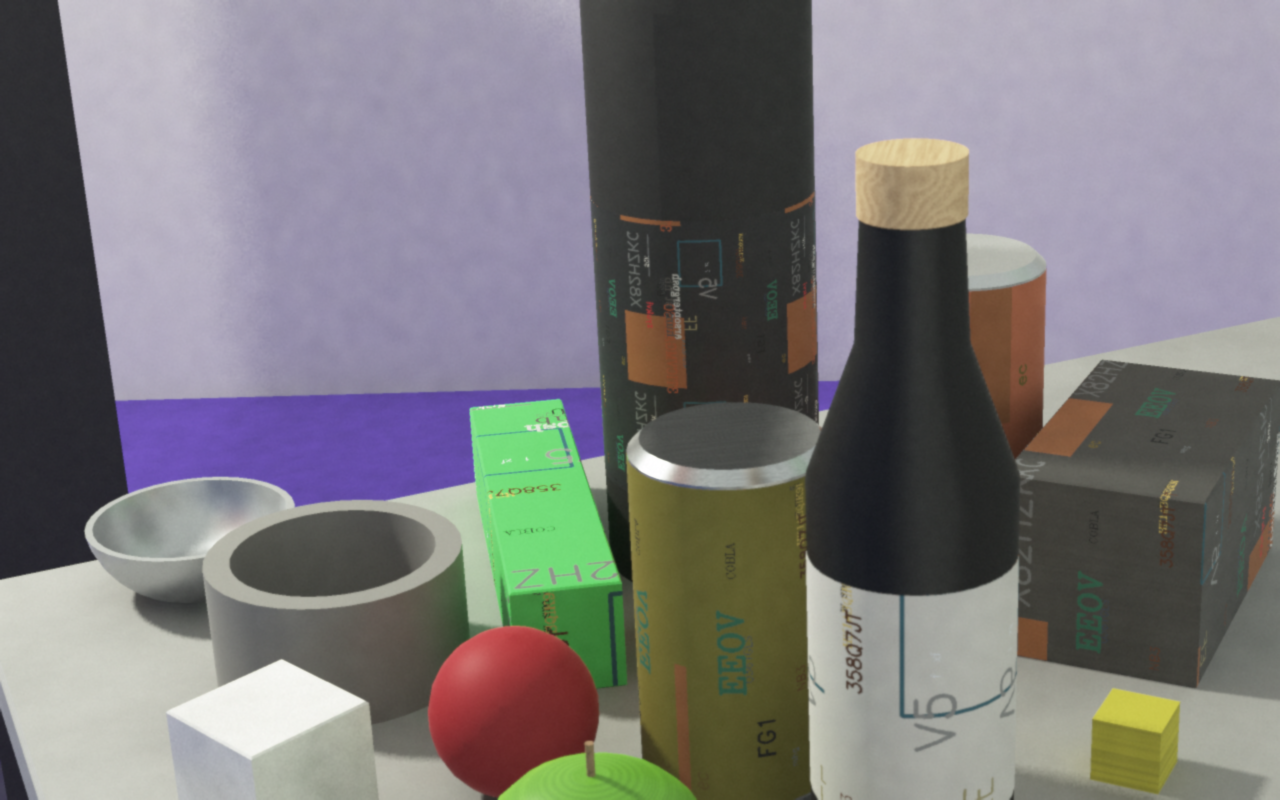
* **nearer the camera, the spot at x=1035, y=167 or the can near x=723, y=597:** The can near x=723, y=597
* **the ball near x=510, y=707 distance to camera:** 26 inches
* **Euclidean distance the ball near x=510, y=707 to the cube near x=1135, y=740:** 8 inches
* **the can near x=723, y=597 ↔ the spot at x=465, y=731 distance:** 4 inches
